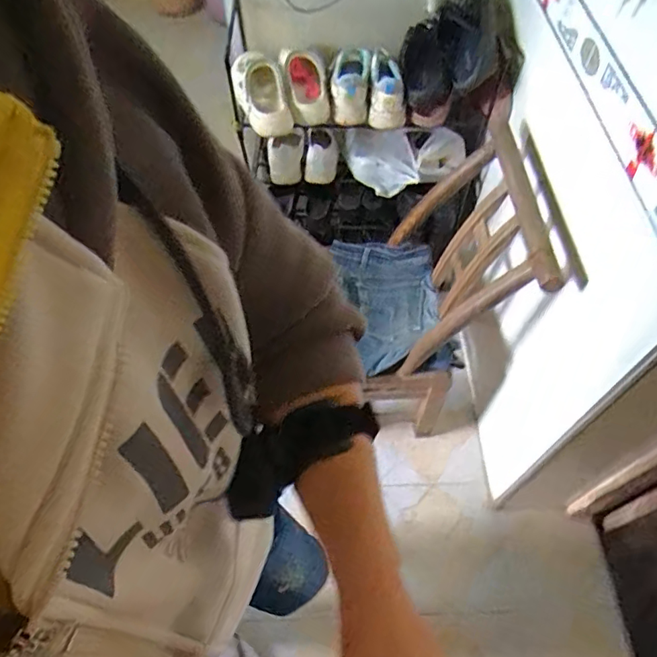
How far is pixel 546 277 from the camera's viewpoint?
79.6 centimetres

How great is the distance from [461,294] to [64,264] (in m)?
0.977

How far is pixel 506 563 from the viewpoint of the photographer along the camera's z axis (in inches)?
50.86

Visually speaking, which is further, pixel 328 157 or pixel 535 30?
pixel 328 157

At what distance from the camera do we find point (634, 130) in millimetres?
694

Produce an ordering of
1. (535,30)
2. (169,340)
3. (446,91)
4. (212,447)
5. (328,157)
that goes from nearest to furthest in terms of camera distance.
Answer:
(169,340) < (212,447) < (535,30) < (446,91) < (328,157)

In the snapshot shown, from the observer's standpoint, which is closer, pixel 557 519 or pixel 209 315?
pixel 209 315

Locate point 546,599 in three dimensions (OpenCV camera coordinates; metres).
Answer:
(0.525, 0.652, 1.237)

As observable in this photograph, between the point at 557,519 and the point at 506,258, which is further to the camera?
the point at 557,519

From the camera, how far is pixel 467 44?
3.522 feet

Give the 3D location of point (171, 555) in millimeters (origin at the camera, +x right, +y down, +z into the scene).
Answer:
(-89, 129, 292)

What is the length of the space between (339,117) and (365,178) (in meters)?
0.181

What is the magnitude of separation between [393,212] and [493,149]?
0.390 meters

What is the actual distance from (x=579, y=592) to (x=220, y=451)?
126.3 centimetres

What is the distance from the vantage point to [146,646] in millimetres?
272

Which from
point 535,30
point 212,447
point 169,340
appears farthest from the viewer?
point 535,30

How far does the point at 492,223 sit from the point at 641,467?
1.910ft

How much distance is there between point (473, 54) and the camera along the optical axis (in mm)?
1078

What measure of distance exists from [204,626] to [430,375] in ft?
2.736

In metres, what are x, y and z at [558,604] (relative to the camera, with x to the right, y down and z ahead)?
(0.548, 0.657, 1.224)

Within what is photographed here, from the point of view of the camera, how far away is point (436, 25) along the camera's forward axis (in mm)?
1081

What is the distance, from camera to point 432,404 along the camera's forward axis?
123.1 cm

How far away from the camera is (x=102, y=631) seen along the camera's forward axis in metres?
0.228
